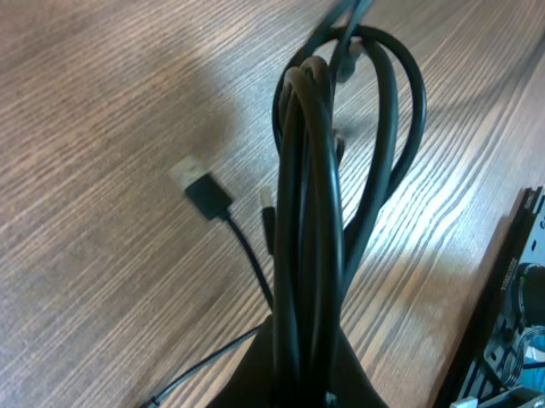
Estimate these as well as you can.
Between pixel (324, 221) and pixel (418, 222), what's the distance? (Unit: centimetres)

29.6 cm

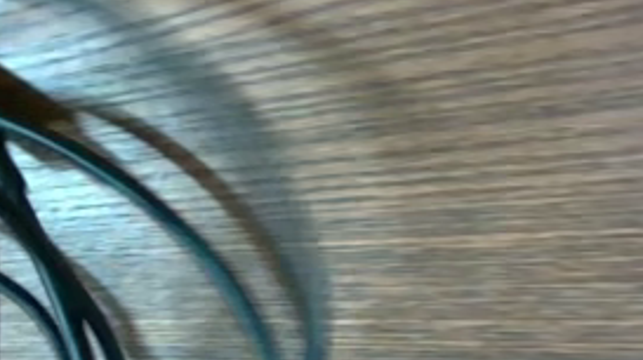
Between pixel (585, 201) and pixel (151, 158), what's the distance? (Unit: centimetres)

7.5 cm

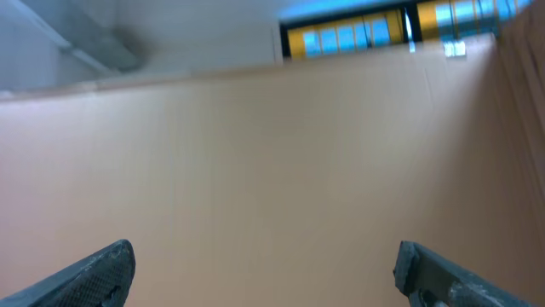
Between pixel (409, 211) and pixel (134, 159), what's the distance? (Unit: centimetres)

68.4 cm

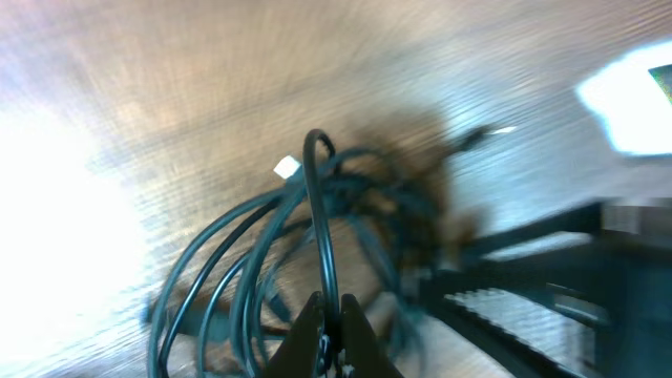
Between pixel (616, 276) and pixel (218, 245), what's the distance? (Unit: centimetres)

15.6 cm

